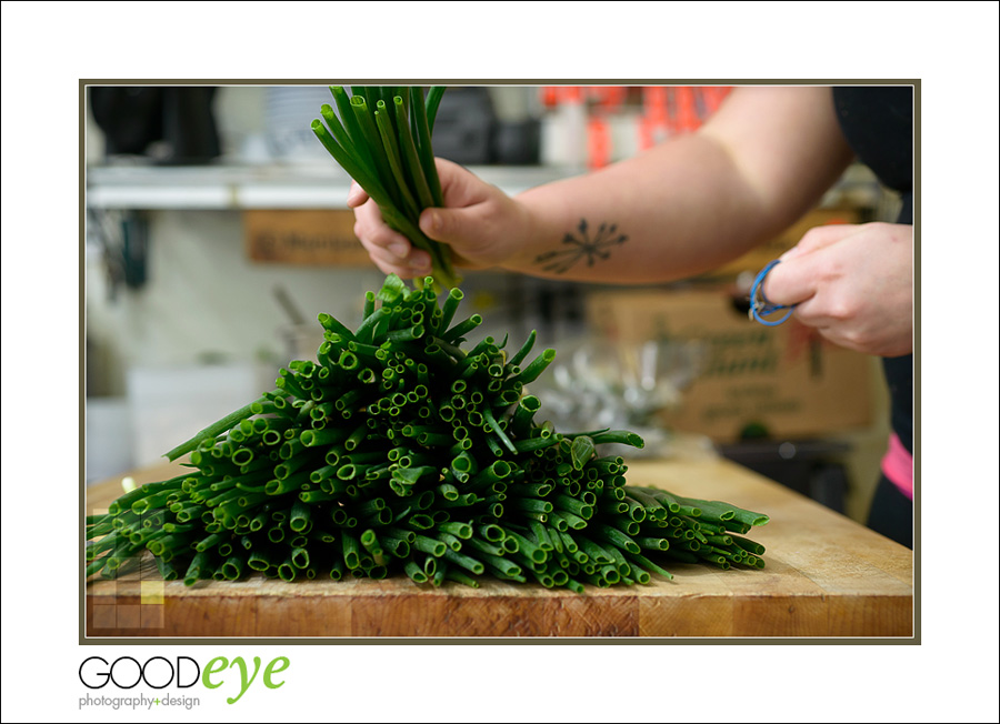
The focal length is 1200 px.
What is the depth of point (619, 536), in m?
0.74
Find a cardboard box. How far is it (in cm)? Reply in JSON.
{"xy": [743, 365], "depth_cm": 196.8}
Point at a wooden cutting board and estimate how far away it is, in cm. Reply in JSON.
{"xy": [696, 603], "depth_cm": 72.1}
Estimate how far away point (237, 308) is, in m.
2.20
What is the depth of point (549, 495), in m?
0.74
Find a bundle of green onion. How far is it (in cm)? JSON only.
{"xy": [409, 475], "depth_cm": 70.7}
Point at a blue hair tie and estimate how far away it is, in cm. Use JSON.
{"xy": [763, 302], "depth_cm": 87.1}
